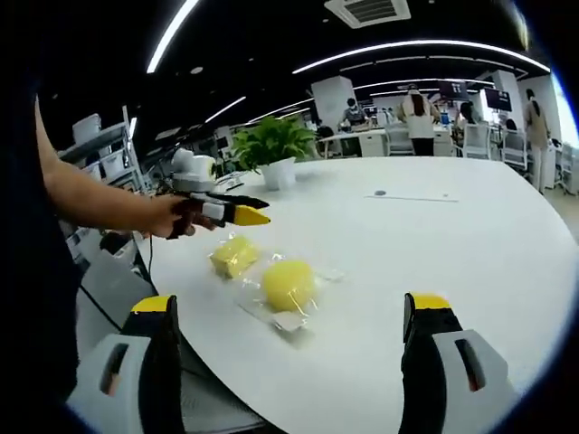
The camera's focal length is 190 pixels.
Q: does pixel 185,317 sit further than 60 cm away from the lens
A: No.
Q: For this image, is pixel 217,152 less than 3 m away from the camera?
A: No.
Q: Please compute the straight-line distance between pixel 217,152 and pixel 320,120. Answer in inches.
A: The distance is about 125.6 in.
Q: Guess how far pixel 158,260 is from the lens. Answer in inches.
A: 19.5 in.
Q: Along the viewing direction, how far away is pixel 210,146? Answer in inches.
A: Looks like 198.1 in.
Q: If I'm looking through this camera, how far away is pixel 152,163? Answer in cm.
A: Roughly 450.5 cm from the viewpoint.
